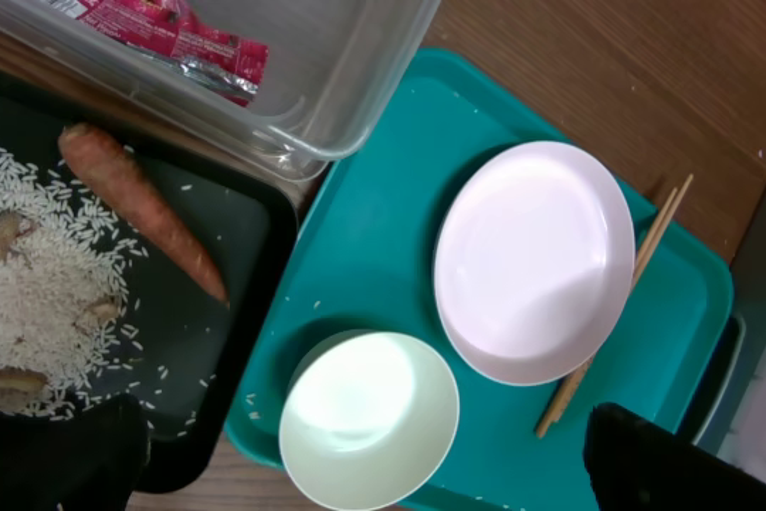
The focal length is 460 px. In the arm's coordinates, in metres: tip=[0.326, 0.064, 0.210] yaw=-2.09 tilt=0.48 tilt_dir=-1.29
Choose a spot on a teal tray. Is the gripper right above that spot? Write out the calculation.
Teal tray: pixel (358, 283)
Going straight down, the gripper lands at: (251, 270)
Gap right in the image ≈ 0.074 m
Gap up in the image ≈ -0.012 m
Image right, in the arm's axes = (cos(yaw), sin(yaw)) = (cos(-2.09), sin(-2.09)) = (-0.496, -0.868)
Image up, in the arm's axes = (-sin(yaw), cos(yaw)) = (0.868, -0.496)
Move = gap right × image right + gap up × image up = 0.074 × (-0.496, -0.868) + (-0.012) × (0.868, -0.496) = (-0.047, -0.058) m
Target = tip + move = (0.326, 0.064) + (-0.047, -0.058) = (0.279, 0.006) m
Length of the move = √((-0.047)² + (-0.058)²) = 0.075 m
Lined up (within 0.02 m)? 0.075 ≥ 0.02, so no
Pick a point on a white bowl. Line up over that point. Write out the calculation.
White bowl: pixel (534, 250)
Going straight down, the gripper lands at: (251, 270)
Gap right in the image ≈ 0.220 m
Gap up in the image ≈ 0.008 m
Image right, in the arm's axes = (cos(yaw), sin(yaw)) = (cos(-2.09), sin(-2.09)) = (-0.496, -0.868)
Image up, in the arm's axes = (-sin(yaw), cos(yaw)) = (0.868, -0.496)
Move = gap right × image right + gap up × image up = 0.220 × (-0.496, -0.868) + 0.008 × (0.868, -0.496) = (-0.102, -0.195) m
Target = tip + move = (0.326, 0.064) + (-0.102, -0.195) = (0.224, -0.131) m
Length of the move = √((-0.102)² + (-0.195)²) = 0.220 m
Lined up to begin with (within 0.02 m)? 0.220 ≥ 0.02, so no
